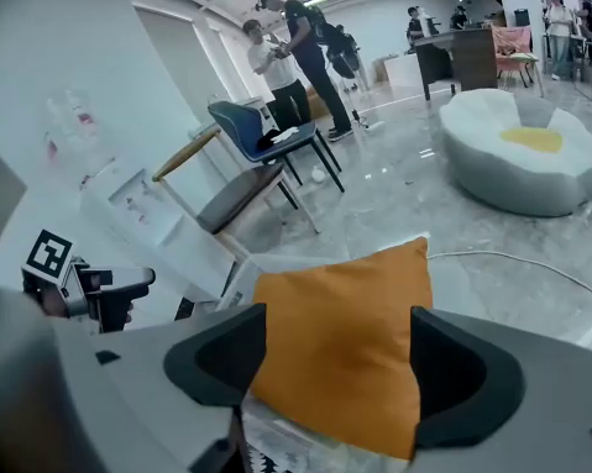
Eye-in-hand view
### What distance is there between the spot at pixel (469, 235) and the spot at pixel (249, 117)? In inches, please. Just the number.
51.6

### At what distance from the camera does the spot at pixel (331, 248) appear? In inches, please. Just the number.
33.3

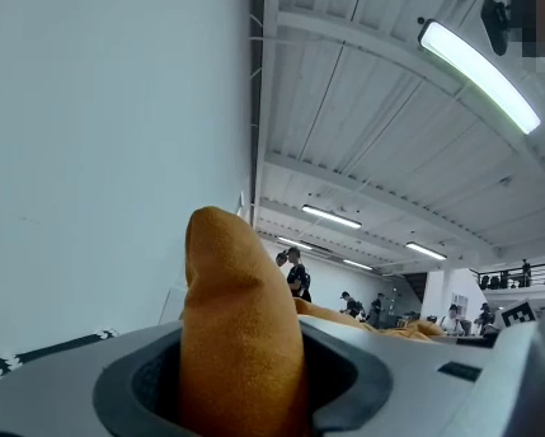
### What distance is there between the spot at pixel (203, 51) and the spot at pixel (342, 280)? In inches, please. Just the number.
257.5

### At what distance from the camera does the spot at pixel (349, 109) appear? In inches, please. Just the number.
70.0

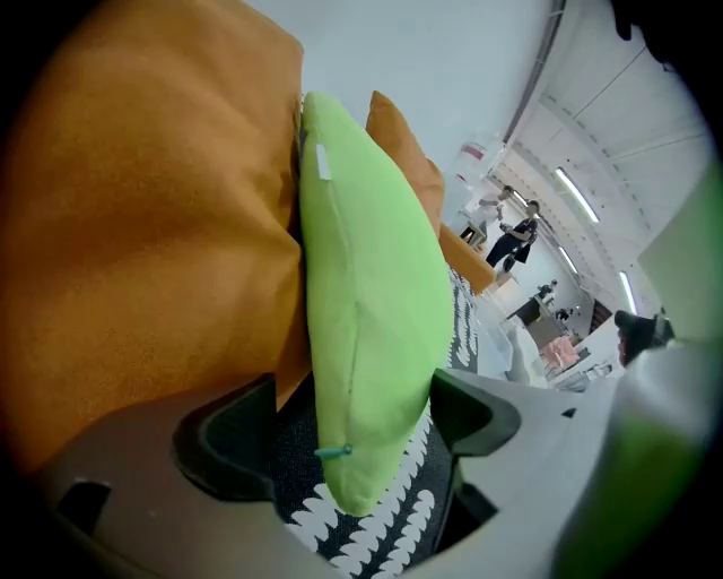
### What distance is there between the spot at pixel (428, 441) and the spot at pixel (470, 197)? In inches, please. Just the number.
57.3

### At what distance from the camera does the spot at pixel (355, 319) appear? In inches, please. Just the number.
3.5

